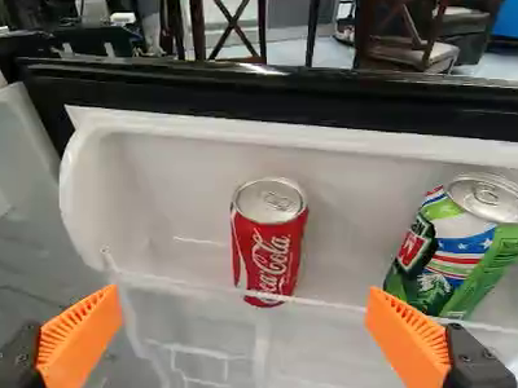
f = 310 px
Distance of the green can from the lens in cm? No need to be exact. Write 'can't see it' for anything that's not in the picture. approx. 19 centimetres
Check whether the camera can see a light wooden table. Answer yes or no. no
